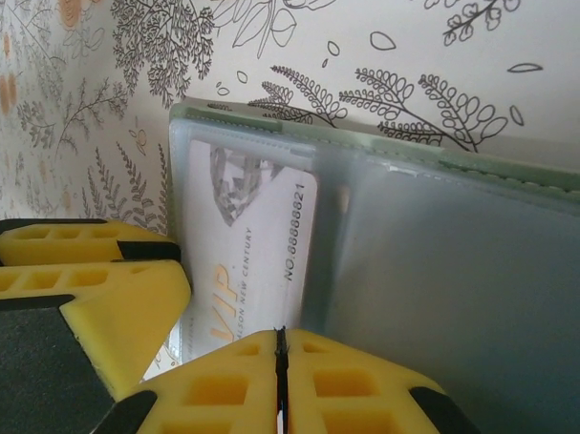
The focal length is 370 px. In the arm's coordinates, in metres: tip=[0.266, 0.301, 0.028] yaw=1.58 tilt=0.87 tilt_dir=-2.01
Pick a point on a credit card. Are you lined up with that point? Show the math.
Credit card: at (250, 253)
Where the gripper would land, going straight down: (321, 327)
Error right in the image ~ -0.016 m
Error up in the image ~ 0.021 m
Image right, in the arm's axes = (cos(yaw), sin(yaw)) = (cos(1.58), sin(1.58)) = (-0.009, 1.000)
Image up, in the arm's axes = (-sin(yaw), cos(yaw)) = (-1.000, -0.009)
Move = error right * image right + error up * image up = -0.016 * (-0.009, 1.000) + 0.021 * (-1.000, -0.009) = (-0.021, -0.016) m
Target = tip + move = (0.266, 0.301) + (-0.021, -0.016) = (0.245, 0.285) m
Length of the move = sqrt((-0.021)**2 + (-0.016)**2) = 0.026 m
Lined up (within 0.02 m)? 0.026 >= 0.02, so no
